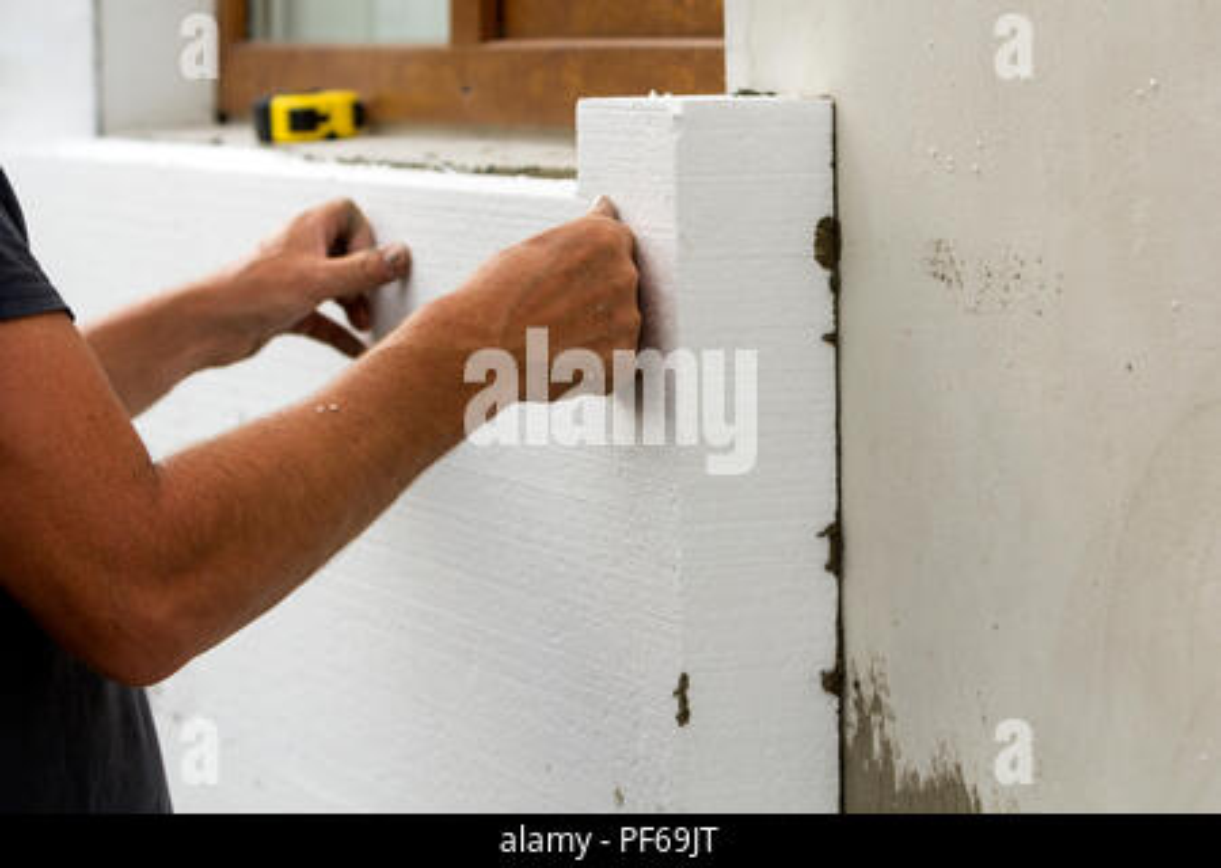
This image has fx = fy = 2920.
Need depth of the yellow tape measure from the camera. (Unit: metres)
It's about 2.0 m away.
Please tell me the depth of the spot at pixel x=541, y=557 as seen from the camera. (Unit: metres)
Depth: 1.7 m.
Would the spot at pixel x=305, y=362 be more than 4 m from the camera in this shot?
No.
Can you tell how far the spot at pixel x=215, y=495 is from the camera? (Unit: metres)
Approximately 1.4 m.
